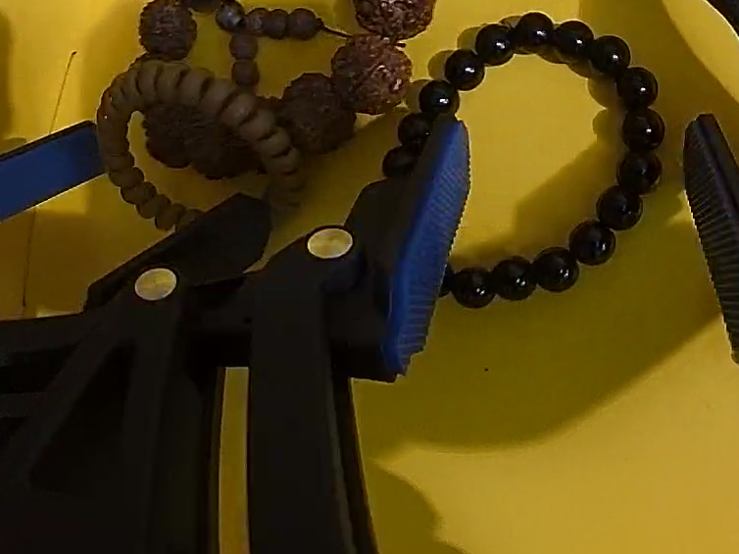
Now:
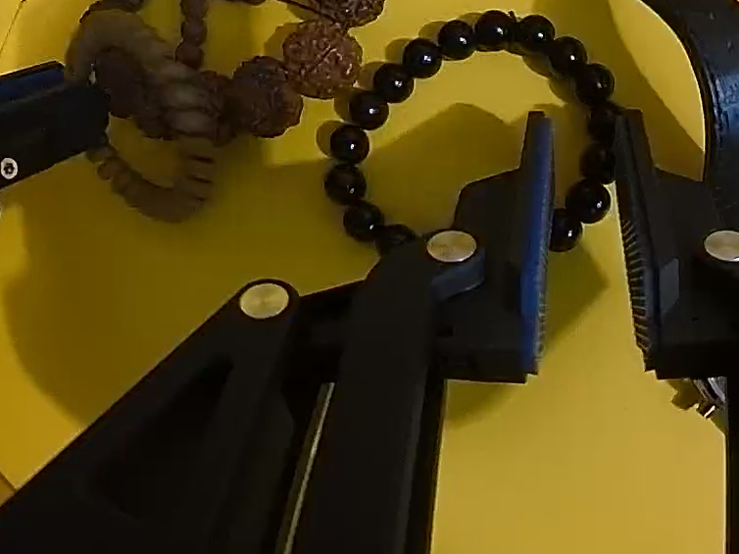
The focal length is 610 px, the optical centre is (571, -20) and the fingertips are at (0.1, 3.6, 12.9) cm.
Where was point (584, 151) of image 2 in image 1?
[622, 158]
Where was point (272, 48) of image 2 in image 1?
[321, 65]
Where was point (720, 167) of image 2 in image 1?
out of view
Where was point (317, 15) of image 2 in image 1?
[364, 31]
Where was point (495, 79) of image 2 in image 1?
[536, 87]
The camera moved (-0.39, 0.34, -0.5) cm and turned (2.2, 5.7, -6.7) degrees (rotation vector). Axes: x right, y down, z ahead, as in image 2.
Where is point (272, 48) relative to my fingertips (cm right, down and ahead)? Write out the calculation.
In image 1: (321, 65)
Lens distortion: too large to triangulate
Depth ≈ 15.1 cm
Right of the camera ≈ -8.1 cm
Down from the camera ≈ 1.9 cm
Offset = (right, down, depth) - fingertips = (-8.1, 1.9, 15.1) - (0.1, 3.6, 12.9) = (-8.2, -1.7, 2.2) cm
Between the fingers? no
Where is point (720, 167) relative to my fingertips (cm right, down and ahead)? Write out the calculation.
In image 1: out of view, so can't triangulate
Depth ≈ 11.3 cm
Right of the camera ≈ 2.9 cm
Down from the camera ≈ 3.7 cm
Offset = (right, down, depth) - fingertips = (2.9, 3.7, 11.3) - (0.1, 3.6, 12.9) = (2.8, 0.1, -1.6) cm
Between the fingers? maybe
